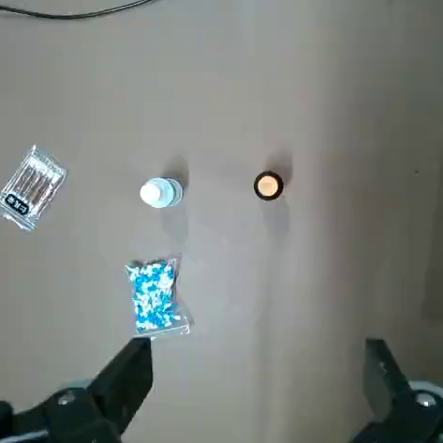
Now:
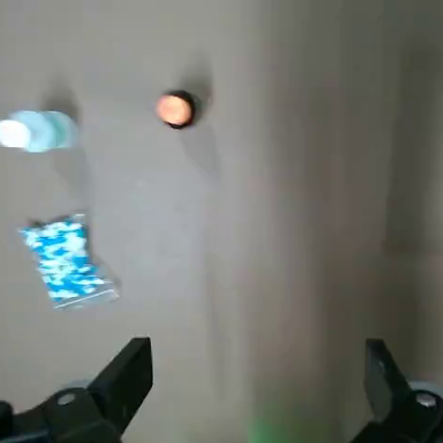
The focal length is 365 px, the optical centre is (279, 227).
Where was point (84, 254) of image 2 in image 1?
[170, 292]
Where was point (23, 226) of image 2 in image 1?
[129, 264]
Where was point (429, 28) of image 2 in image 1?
out of view
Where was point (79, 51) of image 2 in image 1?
[198, 138]
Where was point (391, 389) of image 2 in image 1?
on the gripper
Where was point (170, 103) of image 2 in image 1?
[266, 181]
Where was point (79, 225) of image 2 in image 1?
[171, 268]
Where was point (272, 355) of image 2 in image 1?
[314, 405]
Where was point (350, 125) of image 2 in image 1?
[399, 209]
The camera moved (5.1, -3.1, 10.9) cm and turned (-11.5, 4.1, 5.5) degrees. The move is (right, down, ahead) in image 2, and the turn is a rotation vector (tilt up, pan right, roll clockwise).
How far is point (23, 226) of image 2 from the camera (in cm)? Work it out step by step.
Same point in image 1: (129, 264)
Lens distortion: small
Corrected for the turn = (129, 264) rotated by (11.5, -4.1, -5.5) degrees = (99, 207)
Disparity in x = 99 - 23 = 76 px
Pixels from centre = 99 - 279 = -180 px
Depth = (focal length * move right - pixels from centre * move ahead) / disparity = (365 * 5.1 - (-180) * 10.9) / 76 = (1861.5 - (-1962)) / 76 = 3823.5 / 76 = 50.3 cm
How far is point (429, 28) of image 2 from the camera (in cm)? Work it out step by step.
Same point in image 1: out of view, so can't triangulate
Depth ≈ 47.8 cm
